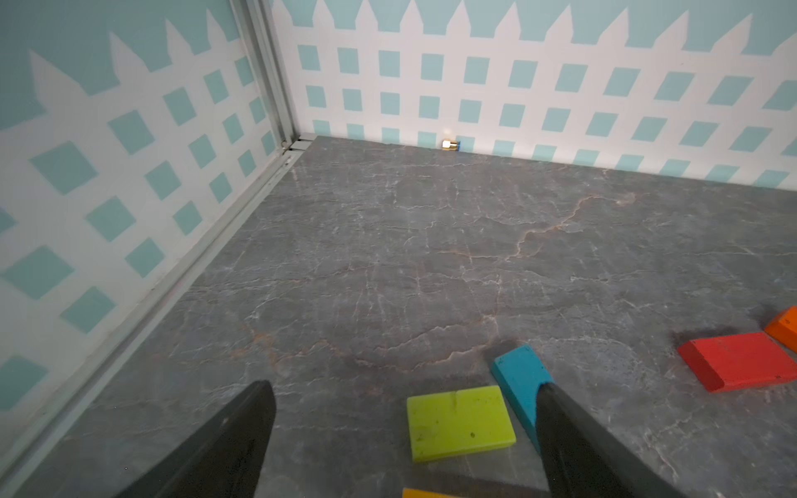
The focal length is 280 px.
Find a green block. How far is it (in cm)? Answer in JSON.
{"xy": [460, 422], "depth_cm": 16.4}
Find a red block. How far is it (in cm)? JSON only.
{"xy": [732, 362], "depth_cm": 19.1}
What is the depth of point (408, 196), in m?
0.330
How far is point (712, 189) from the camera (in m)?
0.346
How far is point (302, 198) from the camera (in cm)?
32.5
